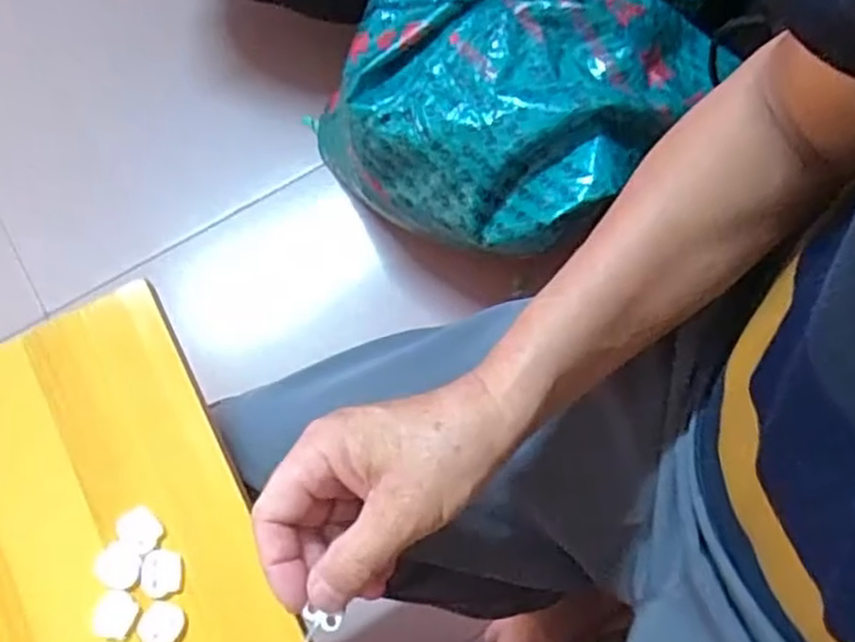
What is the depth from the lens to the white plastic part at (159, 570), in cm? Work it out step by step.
Edge pixels: (160, 548), (160, 599)
Real size across the line of sight ~ 2.6 cm
Size in pixels = 599 - 548 = 51 px
Focal length ~ 740 px
Distance from the camera = focal length * real size / size in pixels = 740 * 2.6 / 51 = 37.7 cm
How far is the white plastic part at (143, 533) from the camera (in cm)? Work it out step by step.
Edge pixels: (124, 513), (156, 548)
Real size across the line of sight ~ 2.4 cm
Size in pixels = sqrt((156 - 124)**2 + (548 - 513)**2) = 47 px
Distance from the camera = focal length * real size / size in pixels = 740 * 2.4 / 47 = 37.8 cm
